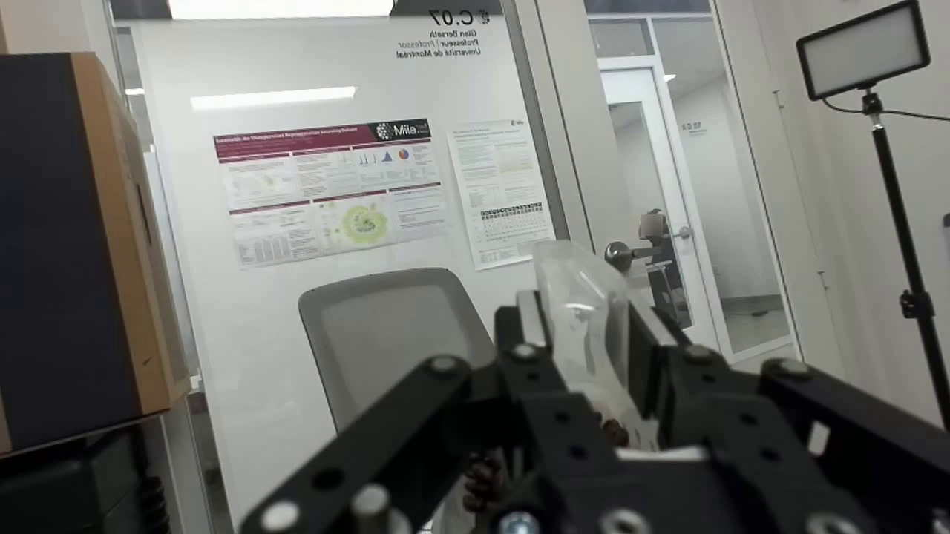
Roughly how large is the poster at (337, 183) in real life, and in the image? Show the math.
Actual size: about 80.0 cm
Endpoints: (227, 203), (436, 167)
Size in pixels = sqrt((436 - 227)^2 + (203 - 167)^2) = 212 px
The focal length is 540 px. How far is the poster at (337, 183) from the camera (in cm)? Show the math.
Depth = focal length * actual size / size in pixels = 540 * 80.0 / 212 = 203.8 cm
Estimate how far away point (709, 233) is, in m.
2.79
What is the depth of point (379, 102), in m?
2.10
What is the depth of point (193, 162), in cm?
191.5
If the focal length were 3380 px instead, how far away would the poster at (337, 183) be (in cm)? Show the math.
Depth = focal length * actual size / size in pixels = 3380 * 80.0 / 212 = 1275.5 cm
